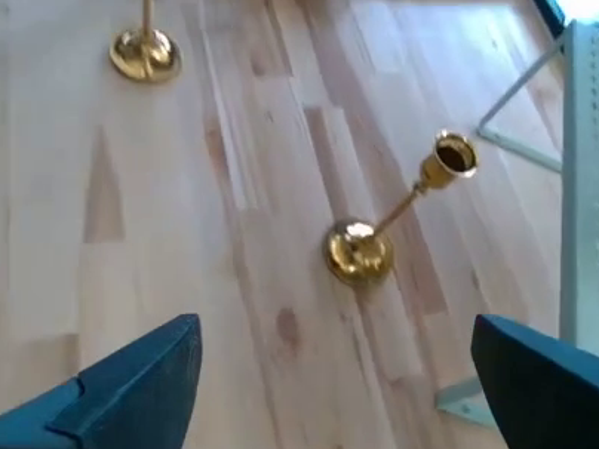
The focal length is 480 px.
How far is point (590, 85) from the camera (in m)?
0.384
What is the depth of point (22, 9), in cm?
44.8
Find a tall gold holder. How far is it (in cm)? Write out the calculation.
Pixel: (146, 51)
Edges: (109, 48), (160, 30)
Size in pixels = √((160 − 109)² + (48 − 30)²) = 54 px
Physical size ≈ 5.2 cm
Depth = focal length × physical size ÷ size in pixels = 480 × 5.2 ÷ 54 = 46.2 cm
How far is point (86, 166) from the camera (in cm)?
40.0
